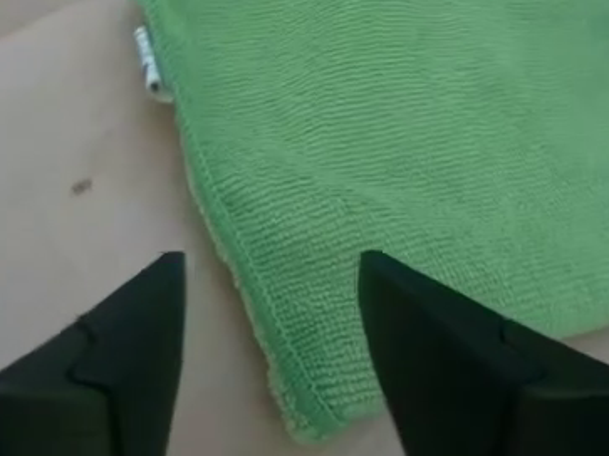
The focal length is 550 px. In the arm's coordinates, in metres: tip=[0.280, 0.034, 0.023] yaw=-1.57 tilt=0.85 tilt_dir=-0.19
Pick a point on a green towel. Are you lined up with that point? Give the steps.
Green towel: pixel (468, 103)
Where the gripper would land if lowered vertically: (244, 312)
Gap right in the picture ~ 0.081 m
Gap up in the picture ~ 0.077 m
Picture right, in the arm's axes = (cos(yaw), sin(yaw)) = (cos(-1.57), sin(-1.57)) = (0.001, -1.000)
Picture up, in the arm's axes = (-sin(yaw), cos(yaw)) = (1.000, 0.001)
Move = gap right * picture right + gap up * picture up = 0.081 * (0.001, -1.000) + 0.077 * (1.000, 0.001) = (0.077, -0.081) m
New position = tip + move = (0.280, 0.034) + (0.077, -0.081) = (0.357, -0.047) m
Length of the move = sqrt(0.077**2 + (-0.081)**2) = 0.112 m
Lined up (within 0.02 m)? 0.112 >= 0.02, so no
